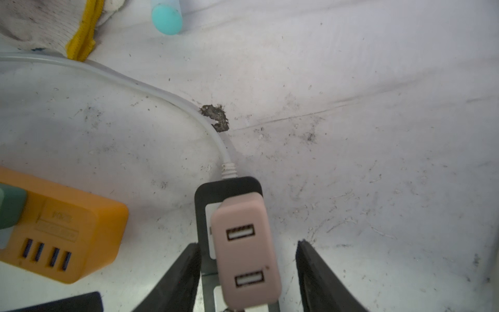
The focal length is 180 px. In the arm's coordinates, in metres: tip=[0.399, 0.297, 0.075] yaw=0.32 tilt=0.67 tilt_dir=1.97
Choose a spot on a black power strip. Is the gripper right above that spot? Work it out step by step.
Black power strip: pixel (224, 189)
Going straight down, the gripper lands at: (243, 251)
Error right in the picture ≈ -0.015 m
Error up in the picture ≈ 0.030 m
Picture right, in the arm's axes = (cos(yaw), sin(yaw)) = (cos(0.32), sin(0.32)) = (0.949, 0.315)
Picture up, in the arm's axes = (-sin(yaw), cos(yaw)) = (-0.315, 0.949)
Move = error right × picture right + error up × picture up = -0.015 × (0.949, 0.315) + 0.030 × (-0.315, 0.949) = (-0.024, 0.024) m
New position = tip + move = (0.399, 0.297) + (-0.024, 0.024) = (0.375, 0.321) m
Length of the move = √((-0.024)² + 0.024²) = 0.034 m
Lined up (within 0.02 m)? 0.034 ≥ 0.02, so no
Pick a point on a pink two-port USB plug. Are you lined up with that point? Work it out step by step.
Pink two-port USB plug: pixel (243, 251)
Going straight down, the gripper lands at: (243, 251)
Error right in the picture ≈ 0.001 m
Error up in the picture ≈ 0.006 m
Picture right, in the arm's axes = (cos(yaw), sin(yaw)) = (cos(0.32), sin(0.32)) = (0.949, 0.315)
Picture up, in the arm's axes = (-sin(yaw), cos(yaw)) = (-0.315, 0.949)
Move = error right × picture right + error up × picture up = 0.001 × (0.949, 0.315) + 0.006 × (-0.315, 0.949) = (-0.001, 0.006) m
New position = tip + move = (0.399, 0.297) + (-0.001, 0.006) = (0.398, 0.303) m
Length of the move = √((-0.001)² + 0.006²) = 0.006 m
Lined up (within 0.02 m)? 0.006 < 0.02, so yes
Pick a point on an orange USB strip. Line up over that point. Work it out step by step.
Orange USB strip: pixel (61, 229)
Going straight down, the gripper lands at: (243, 251)
Error right in the picture ≈ -0.132 m
Error up in the picture ≈ 0.005 m
Picture right, in the arm's axes = (cos(yaw), sin(yaw)) = (cos(0.32), sin(0.32)) = (0.949, 0.315)
Picture up, in the arm's axes = (-sin(yaw), cos(yaw)) = (-0.315, 0.949)
Move = error right × picture right + error up × picture up = -0.132 × (0.949, 0.315) + 0.005 × (-0.315, 0.949) = (-0.127, -0.037) m
New position = tip + move = (0.399, 0.297) + (-0.127, -0.037) = (0.272, 0.260) m
Length of the move = √((-0.127)² + (-0.037)²) = 0.132 m
Lined up already (within 0.02 m)? 0.132 ≥ 0.02, so no
